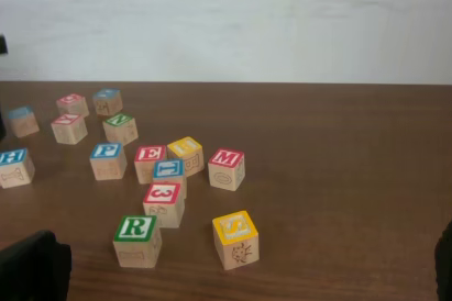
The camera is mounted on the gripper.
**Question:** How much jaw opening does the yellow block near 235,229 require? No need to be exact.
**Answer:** ~3 cm

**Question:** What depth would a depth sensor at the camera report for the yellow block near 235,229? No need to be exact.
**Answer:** ~29 cm

